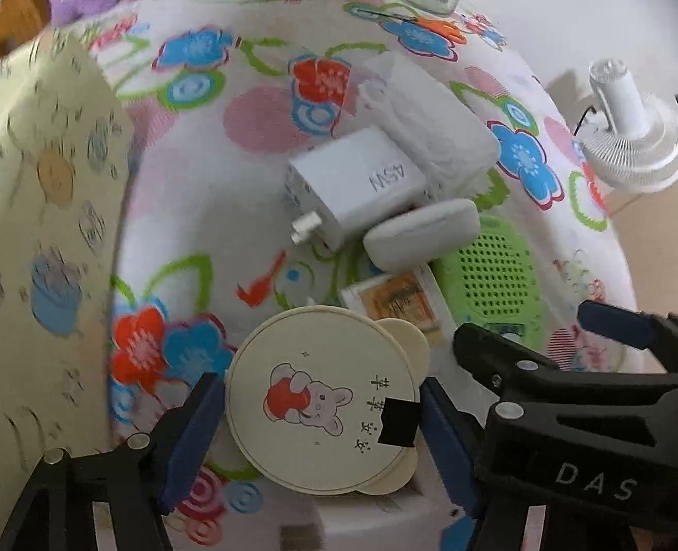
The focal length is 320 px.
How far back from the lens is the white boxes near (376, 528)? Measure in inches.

3.4 in

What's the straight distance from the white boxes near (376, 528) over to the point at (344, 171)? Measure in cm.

14.9 cm

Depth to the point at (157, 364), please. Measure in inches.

4.9 in

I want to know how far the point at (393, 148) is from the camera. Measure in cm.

15.4 cm

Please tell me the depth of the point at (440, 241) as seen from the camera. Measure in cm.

13.3 cm

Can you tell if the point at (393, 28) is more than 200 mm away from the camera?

yes

